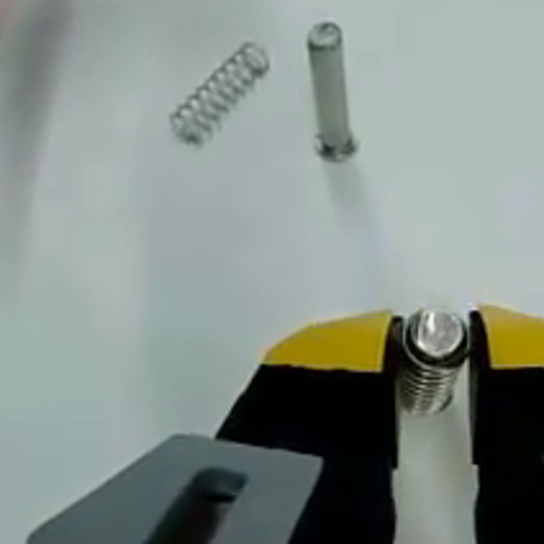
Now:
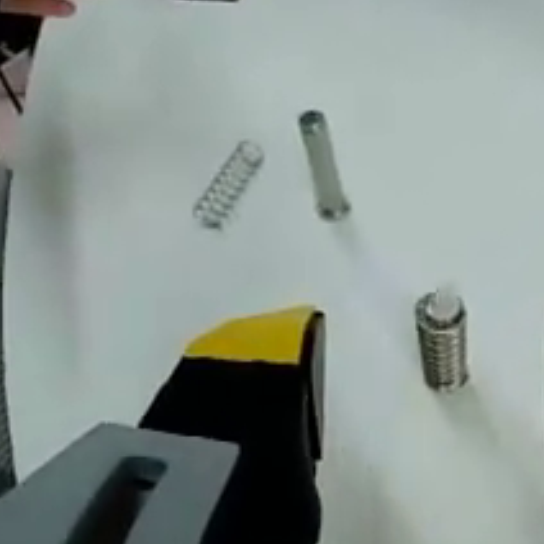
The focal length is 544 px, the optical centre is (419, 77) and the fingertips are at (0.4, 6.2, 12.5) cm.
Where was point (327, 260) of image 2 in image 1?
[316, 206]
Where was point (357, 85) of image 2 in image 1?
out of view
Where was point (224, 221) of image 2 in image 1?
[205, 135]
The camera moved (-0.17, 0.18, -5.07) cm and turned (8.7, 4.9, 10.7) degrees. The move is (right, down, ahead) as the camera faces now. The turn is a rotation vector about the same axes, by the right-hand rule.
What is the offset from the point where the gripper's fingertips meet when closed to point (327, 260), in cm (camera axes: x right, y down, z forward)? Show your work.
Same point in image 1: (316, 206)
Lens distortion: too large to triangulate
Depth: about 23.3 cm
Right of the camera: about -4.2 cm
Down from the camera: about 8.3 cm
From the fingertips = (right, down, depth) - fingertips = (-4.2, 8.3, 23.3) - (0.4, 6.2, 12.5) = (-4.6, 2.1, 10.8) cm
Would closing now pinch that exact spot? no
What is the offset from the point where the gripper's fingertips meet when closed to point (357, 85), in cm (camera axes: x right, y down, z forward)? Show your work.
Same point in image 1: out of view, so can't triangulate
Depth: about 34.6 cm
Right of the camera = (x - centre x) * depth / focal length = (357 - 419) * 34.6 / 544 = -3.9 cm
Down from the camera = (y - centre y) * depth / focal length = (85 - 77) * 34.6 / 544 = 0.5 cm
From the fingertips = (right, down, depth) - fingertips = (-3.9, 0.5, 34.6) - (0.4, 6.2, 12.5) = (-4.3, -5.7, 22.1) cm
Would closing now pinch that exact spot? no
